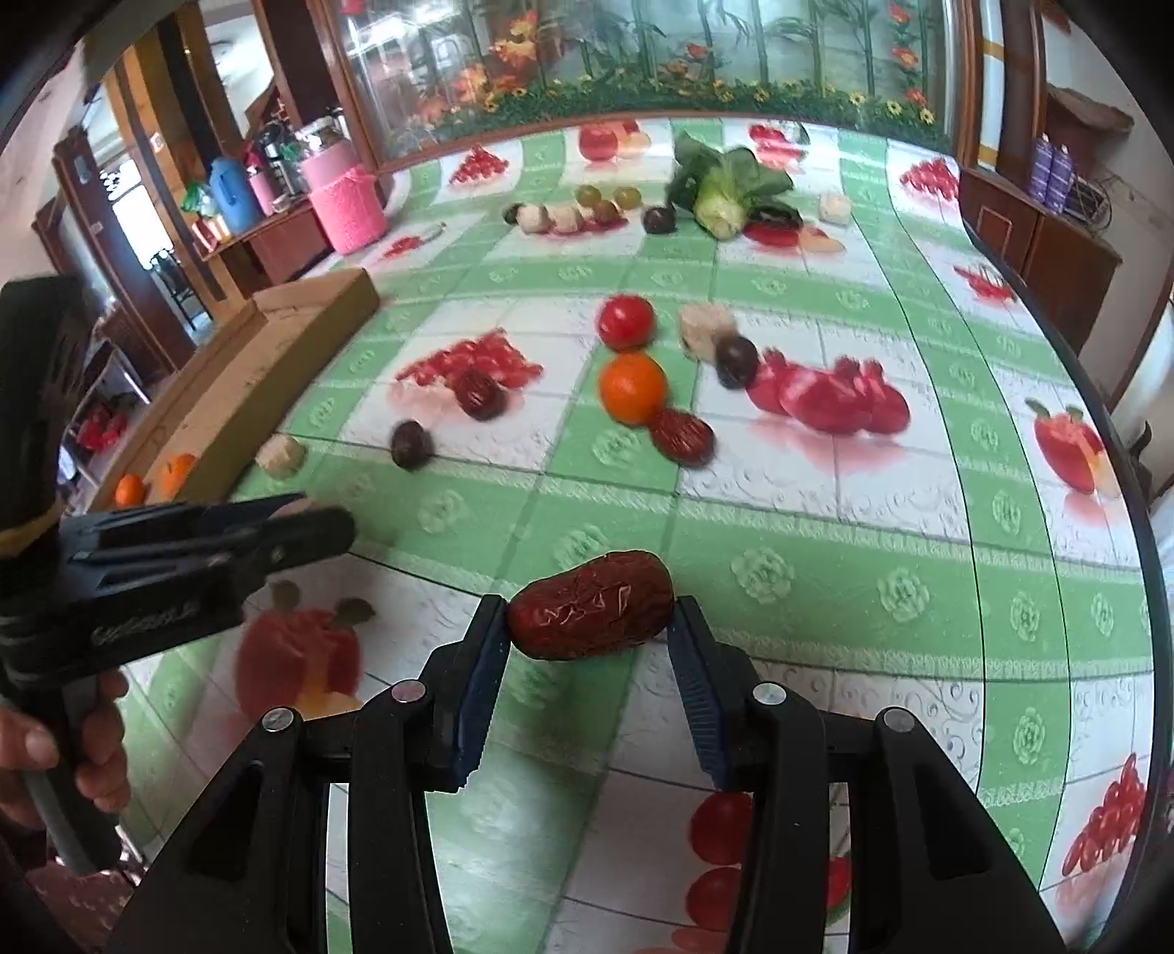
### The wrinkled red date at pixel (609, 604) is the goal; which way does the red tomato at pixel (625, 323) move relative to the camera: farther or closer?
closer

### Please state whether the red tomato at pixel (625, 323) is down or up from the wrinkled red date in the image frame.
up

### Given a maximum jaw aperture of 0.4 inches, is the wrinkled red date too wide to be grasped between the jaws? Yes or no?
Yes.

